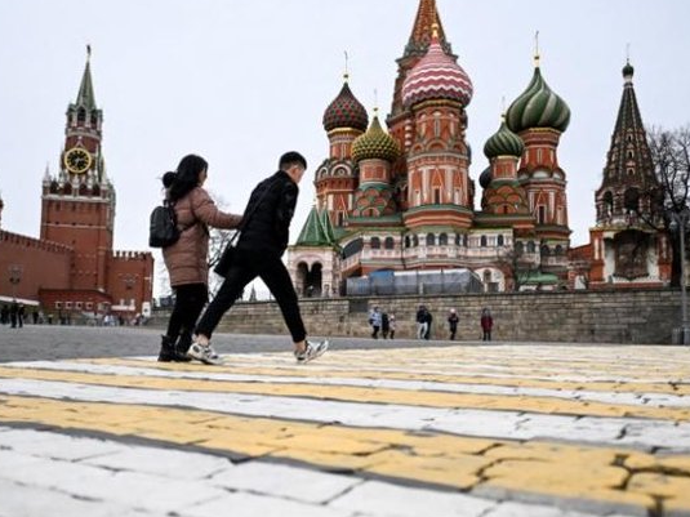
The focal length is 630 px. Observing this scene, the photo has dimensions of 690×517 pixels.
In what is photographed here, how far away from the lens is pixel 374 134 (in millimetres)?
48160

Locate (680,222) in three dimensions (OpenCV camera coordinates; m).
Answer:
(13.94, -1.47, 26.47)

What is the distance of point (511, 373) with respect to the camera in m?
4.56

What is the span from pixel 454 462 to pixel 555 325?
2590cm

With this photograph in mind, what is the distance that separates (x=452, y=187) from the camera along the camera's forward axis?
1650 inches

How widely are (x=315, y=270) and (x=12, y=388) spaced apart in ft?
135

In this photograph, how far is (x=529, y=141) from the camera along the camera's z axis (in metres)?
50.9

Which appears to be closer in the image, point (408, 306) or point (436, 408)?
point (436, 408)

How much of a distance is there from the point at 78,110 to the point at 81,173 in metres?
7.60

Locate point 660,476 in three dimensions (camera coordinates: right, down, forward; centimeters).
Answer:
(73, 50, 143)

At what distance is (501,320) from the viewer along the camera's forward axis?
26963mm

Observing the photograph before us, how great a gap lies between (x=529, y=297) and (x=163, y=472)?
26531 mm

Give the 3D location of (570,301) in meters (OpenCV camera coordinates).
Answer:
(9.30, 1.77, 25.99)

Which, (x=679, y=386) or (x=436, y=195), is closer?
(x=679, y=386)

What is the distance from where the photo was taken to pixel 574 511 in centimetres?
119

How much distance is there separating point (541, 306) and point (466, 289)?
363cm

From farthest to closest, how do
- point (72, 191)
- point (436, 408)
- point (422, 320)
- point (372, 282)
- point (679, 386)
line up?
point (72, 191), point (372, 282), point (422, 320), point (679, 386), point (436, 408)

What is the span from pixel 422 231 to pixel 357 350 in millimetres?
32604

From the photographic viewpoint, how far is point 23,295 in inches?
2236

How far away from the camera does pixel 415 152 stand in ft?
141

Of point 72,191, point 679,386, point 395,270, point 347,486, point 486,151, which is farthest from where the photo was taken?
point 72,191

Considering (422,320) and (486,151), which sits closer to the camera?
(422,320)

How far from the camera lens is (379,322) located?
84.7 ft
